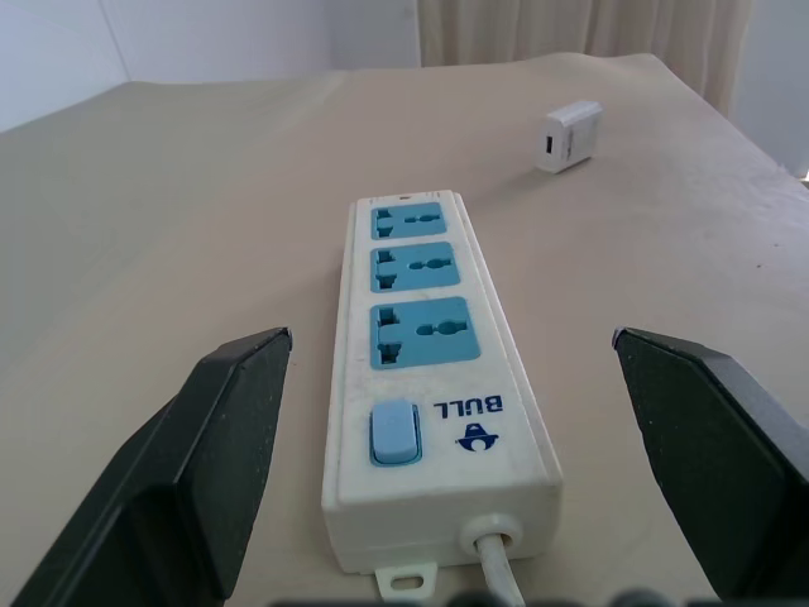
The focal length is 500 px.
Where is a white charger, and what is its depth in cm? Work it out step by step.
Location: (565, 134)
Edge pixels: (560, 171), (575, 103)
Size in the image = √((575 − 560)² + (171 − 103)²) = 70 px
Actual size ≈ 4.6 cm
Distance from the camera = focal length × actual size ÷ size in the image = 500 × 4.6 ÷ 70 = 32.9 cm
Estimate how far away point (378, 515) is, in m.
0.111
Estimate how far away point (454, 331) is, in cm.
15.9
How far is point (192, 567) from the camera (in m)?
0.065
